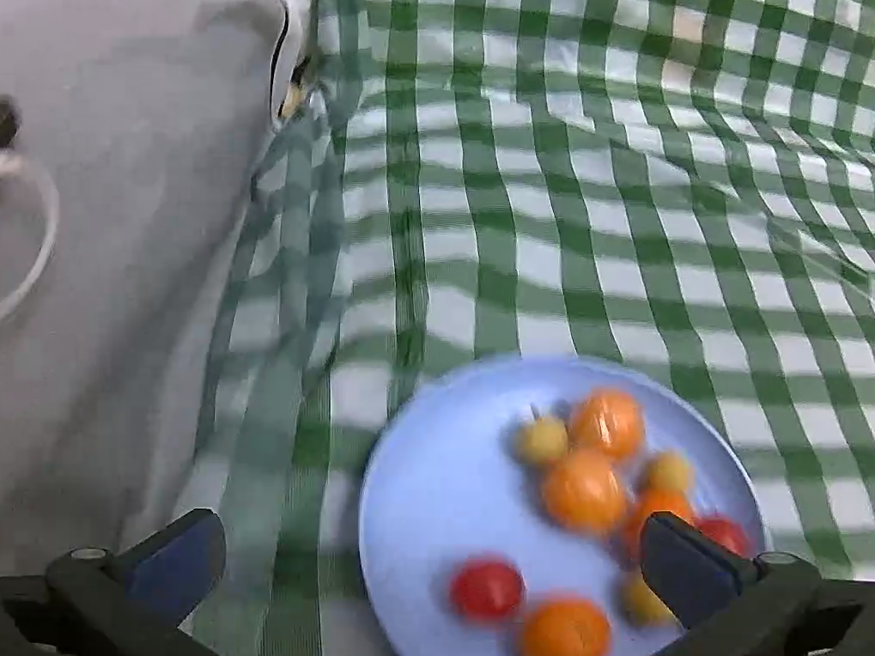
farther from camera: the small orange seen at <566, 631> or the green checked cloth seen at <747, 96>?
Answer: green checked cloth
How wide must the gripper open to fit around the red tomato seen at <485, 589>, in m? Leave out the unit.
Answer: 0.031
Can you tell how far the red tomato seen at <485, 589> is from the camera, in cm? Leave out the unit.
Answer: 25.2
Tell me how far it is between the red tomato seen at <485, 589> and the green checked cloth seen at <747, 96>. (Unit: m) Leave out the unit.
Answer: 0.577
